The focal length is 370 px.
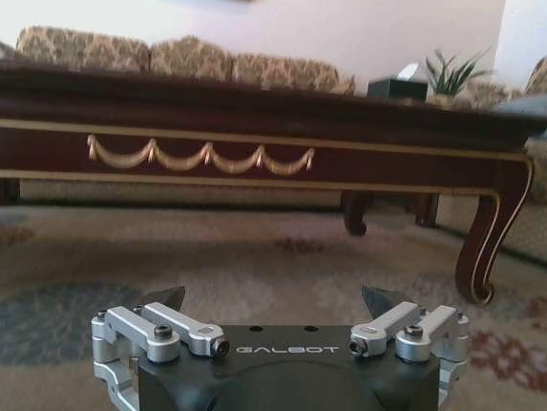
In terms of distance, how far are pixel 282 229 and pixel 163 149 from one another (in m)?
1.032

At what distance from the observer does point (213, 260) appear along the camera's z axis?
1228 mm

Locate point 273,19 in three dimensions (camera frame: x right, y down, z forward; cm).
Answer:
(-0.2, -137.5, 276.4)

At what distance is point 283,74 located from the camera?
253.6 centimetres

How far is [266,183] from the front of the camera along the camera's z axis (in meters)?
0.800

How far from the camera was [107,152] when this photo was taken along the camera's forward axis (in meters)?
0.703

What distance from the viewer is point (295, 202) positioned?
209.9 centimetres

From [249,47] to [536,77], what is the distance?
1.804 metres

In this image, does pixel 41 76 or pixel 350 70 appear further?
pixel 350 70

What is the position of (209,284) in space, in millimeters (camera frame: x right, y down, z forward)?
(-178, 218, 1028)

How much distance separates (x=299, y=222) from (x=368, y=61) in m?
1.787

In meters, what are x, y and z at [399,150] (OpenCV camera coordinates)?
(0.287, -0.126, 0.869)

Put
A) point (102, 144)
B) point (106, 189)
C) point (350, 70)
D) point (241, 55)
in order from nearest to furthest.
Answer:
point (102, 144) < point (106, 189) < point (241, 55) < point (350, 70)

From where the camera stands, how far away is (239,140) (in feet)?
2.517

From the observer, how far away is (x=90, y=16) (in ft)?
7.990

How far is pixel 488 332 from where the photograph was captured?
0.890 m

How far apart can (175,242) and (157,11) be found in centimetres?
192.3

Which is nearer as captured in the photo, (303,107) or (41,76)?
(41,76)

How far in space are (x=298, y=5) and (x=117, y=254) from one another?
7.858ft

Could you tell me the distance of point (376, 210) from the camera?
2396mm

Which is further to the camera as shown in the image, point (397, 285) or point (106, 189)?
point (106, 189)

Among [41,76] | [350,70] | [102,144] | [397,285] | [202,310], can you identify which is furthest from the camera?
[350,70]

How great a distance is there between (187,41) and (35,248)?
5.819 ft
